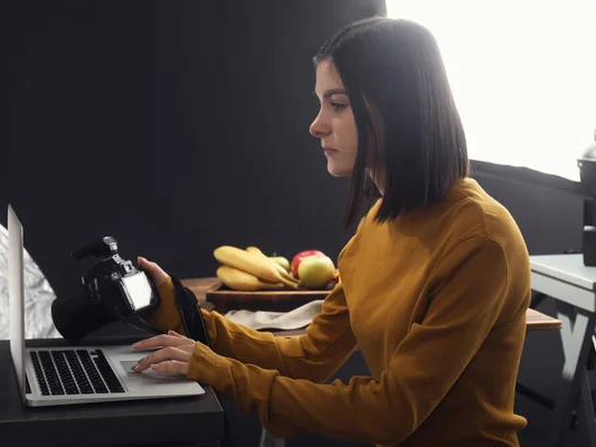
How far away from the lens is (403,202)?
141 centimetres

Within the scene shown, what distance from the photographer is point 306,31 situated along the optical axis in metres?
2.90

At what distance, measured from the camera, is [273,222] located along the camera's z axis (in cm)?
295

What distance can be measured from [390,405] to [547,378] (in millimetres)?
2088

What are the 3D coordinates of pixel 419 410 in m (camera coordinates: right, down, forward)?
(0.17, 0.26, 1.30)

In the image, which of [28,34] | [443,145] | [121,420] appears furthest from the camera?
[28,34]

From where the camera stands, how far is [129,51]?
2820mm

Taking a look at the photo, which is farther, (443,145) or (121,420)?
(443,145)

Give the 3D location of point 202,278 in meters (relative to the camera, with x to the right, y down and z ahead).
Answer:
(-0.27, 0.16, 2.70)

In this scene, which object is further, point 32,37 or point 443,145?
point 32,37

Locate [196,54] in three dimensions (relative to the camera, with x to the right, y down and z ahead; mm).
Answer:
(-308, -514, 2858)

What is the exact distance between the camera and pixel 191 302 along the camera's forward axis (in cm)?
159

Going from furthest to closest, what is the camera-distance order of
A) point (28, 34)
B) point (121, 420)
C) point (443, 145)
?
point (28, 34) > point (443, 145) > point (121, 420)

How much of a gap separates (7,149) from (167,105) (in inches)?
19.1

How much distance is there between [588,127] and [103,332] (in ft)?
5.65

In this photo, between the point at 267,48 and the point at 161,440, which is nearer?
the point at 161,440

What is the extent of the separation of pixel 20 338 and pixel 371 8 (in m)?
2.03

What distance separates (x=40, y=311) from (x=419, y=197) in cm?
144

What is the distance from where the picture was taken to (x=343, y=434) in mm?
1327

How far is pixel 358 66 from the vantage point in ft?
4.54

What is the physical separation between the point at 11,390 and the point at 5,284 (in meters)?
1.14

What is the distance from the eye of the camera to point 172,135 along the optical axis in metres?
2.87

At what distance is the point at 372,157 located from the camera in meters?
1.42
